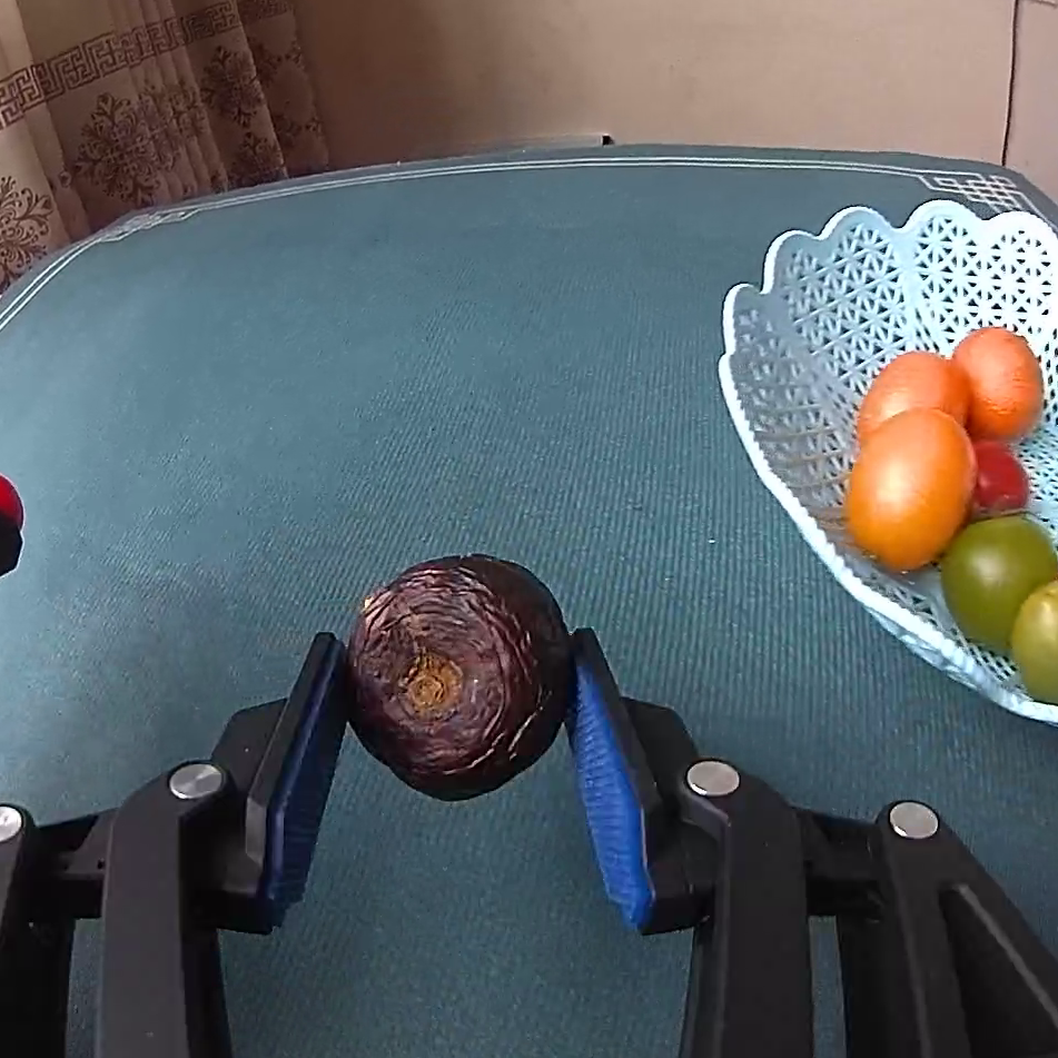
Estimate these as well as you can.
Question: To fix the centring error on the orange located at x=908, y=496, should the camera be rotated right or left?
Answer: right

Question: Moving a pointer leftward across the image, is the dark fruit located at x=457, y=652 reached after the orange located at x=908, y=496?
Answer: yes

